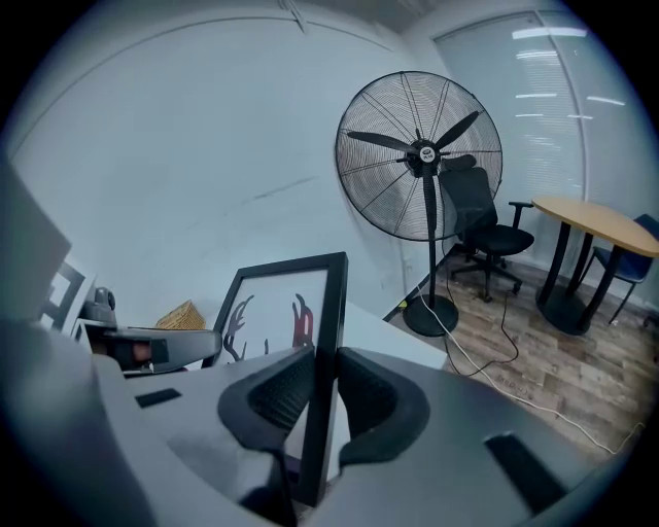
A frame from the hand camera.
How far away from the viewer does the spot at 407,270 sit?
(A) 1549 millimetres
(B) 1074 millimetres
(B) 1074 millimetres
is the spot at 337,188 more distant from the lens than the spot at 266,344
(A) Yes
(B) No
(A) Yes
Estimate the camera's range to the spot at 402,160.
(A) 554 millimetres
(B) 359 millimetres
(A) 554 millimetres
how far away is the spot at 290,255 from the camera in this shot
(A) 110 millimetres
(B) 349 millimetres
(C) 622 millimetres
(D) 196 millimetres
(C) 622 millimetres
